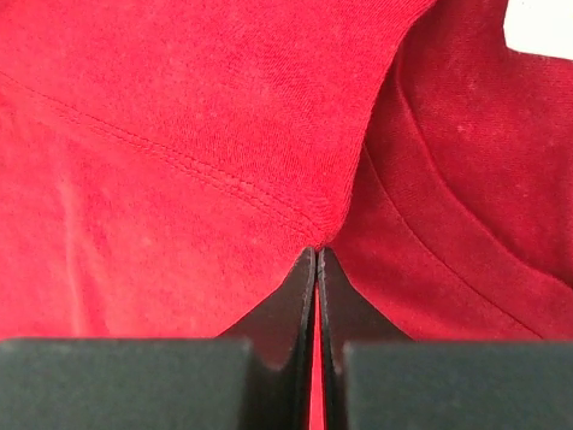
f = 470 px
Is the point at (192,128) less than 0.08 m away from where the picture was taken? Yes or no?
No
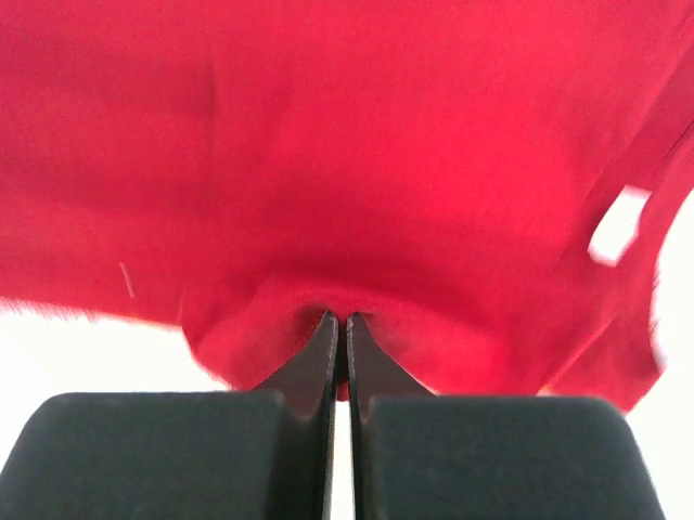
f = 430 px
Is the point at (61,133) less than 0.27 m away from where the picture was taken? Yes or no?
Yes
